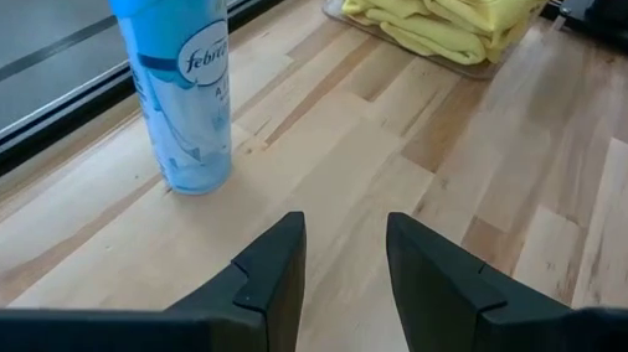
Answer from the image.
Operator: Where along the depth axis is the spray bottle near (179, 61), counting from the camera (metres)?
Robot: about 0.215 metres
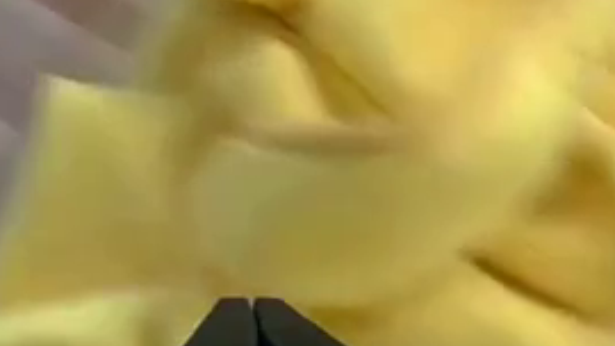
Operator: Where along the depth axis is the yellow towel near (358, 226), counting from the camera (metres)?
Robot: about 0.153 metres
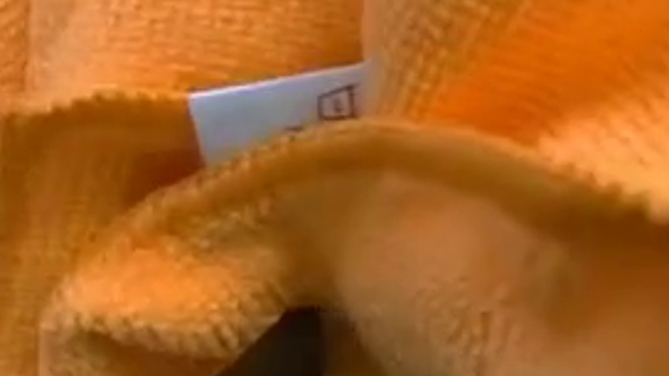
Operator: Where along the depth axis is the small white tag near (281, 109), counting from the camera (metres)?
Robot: about 0.097 metres
